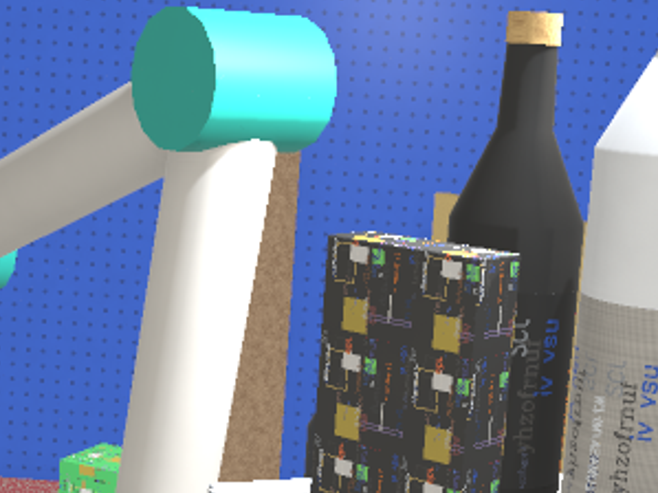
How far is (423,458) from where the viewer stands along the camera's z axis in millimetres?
783

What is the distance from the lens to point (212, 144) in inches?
39.21

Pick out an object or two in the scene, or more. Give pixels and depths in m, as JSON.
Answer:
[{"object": "box", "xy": [412, 403], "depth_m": 0.785}]

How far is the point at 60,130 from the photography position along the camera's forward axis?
3.752ft

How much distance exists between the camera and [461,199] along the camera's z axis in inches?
33.25

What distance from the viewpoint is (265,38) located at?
1.00 meters

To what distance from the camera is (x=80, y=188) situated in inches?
44.77
